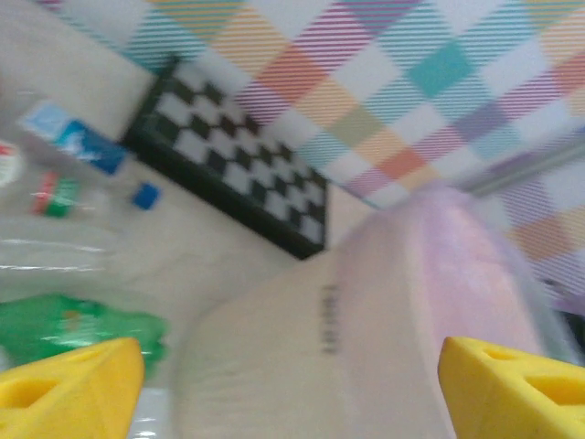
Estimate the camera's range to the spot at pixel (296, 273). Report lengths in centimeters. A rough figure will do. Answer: about 32 cm
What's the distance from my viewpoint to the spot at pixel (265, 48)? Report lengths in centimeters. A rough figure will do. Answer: about 54 cm
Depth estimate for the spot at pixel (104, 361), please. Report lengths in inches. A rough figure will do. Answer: about 3 in
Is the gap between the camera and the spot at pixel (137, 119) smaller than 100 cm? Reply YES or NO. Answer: YES
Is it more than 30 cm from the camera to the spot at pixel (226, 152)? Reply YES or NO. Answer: YES
